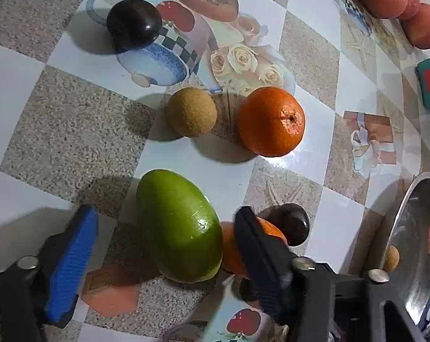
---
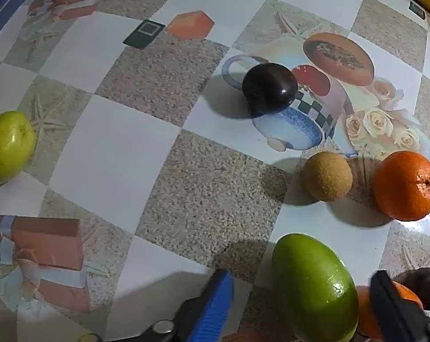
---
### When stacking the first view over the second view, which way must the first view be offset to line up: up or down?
Down.

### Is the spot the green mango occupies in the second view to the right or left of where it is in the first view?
Right.

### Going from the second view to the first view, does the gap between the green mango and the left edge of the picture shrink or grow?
Shrink.

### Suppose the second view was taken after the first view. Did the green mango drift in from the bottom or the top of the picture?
The top.

